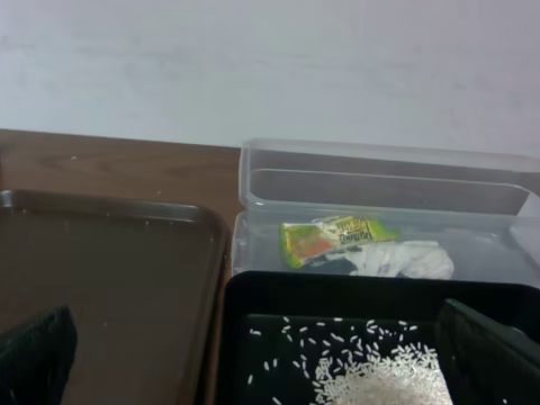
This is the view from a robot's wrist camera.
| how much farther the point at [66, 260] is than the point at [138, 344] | 0.07 m |
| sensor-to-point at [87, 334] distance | 0.28 m |
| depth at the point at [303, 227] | 0.29 m |
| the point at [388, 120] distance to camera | 0.60 m |
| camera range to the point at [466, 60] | 0.55 m |
